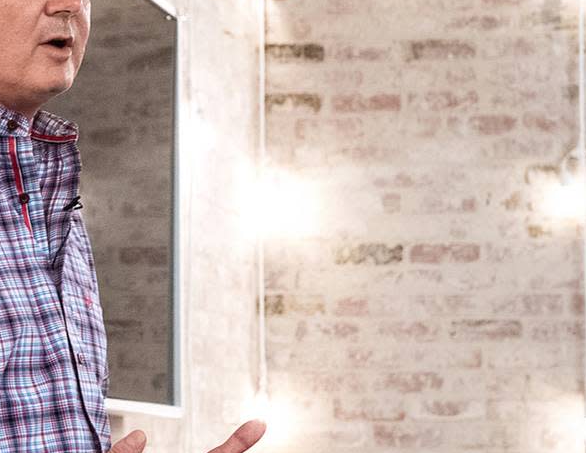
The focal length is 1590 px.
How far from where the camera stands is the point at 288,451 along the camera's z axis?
16.9 feet

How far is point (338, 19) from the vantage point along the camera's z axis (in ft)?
17.4

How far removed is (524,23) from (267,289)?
1.20 metres

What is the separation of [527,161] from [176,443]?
1.52 metres

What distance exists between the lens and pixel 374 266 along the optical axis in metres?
5.17

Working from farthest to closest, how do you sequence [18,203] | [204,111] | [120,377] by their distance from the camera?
[204,111] → [120,377] → [18,203]

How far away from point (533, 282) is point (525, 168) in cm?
37

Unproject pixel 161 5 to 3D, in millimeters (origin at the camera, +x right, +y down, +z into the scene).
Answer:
(-343, -577, 4138)

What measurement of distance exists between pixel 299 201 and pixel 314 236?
0.13 meters

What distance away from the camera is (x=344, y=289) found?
519cm

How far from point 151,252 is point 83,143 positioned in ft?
1.62

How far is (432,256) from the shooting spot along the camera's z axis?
5.15m

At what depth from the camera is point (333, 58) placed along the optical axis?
5282mm

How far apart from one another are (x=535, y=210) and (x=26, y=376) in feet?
11.5

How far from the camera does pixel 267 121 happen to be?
5.31 metres

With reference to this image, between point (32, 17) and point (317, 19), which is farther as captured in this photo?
point (317, 19)

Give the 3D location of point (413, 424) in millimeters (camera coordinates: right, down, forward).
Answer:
(382, 629, 5093)

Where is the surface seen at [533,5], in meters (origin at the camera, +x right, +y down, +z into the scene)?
(0.78, -0.72, 5.22)

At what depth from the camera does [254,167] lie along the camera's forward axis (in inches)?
208

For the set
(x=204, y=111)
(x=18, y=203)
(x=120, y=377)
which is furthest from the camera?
(x=204, y=111)

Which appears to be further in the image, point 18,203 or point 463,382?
point 463,382

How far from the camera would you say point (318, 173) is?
17.2ft
